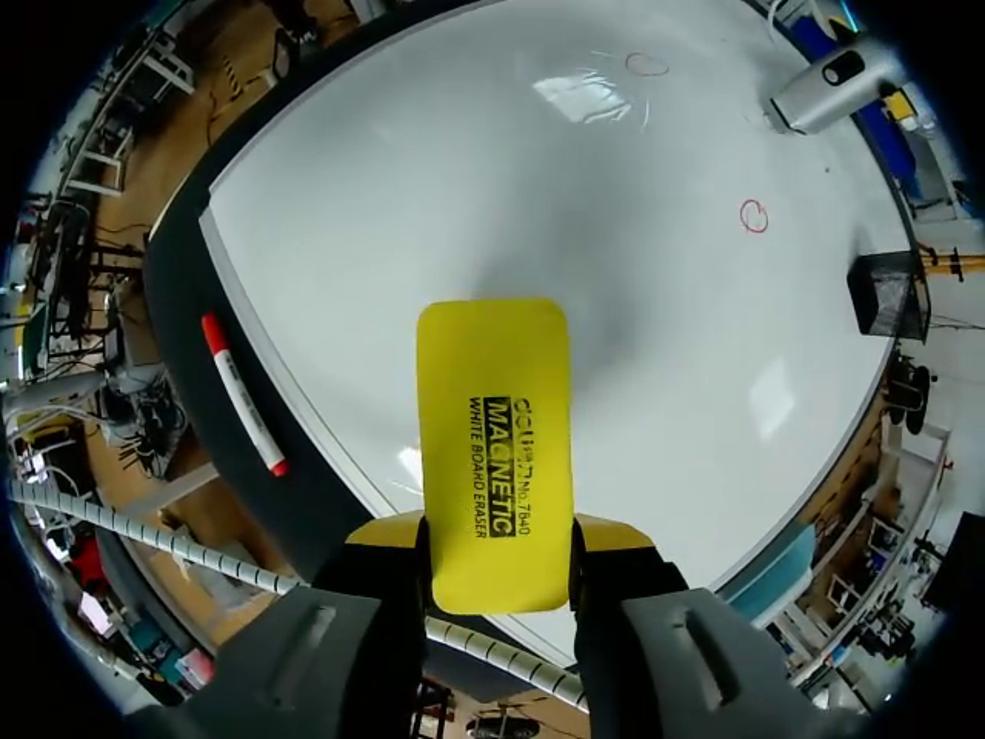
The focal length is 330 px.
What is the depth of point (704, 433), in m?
0.193
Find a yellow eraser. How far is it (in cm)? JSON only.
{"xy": [494, 368], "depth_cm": 8.9}
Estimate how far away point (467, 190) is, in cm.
17.3
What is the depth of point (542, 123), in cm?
16.7
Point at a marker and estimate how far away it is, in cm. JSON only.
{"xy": [271, 454], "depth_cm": 18.9}
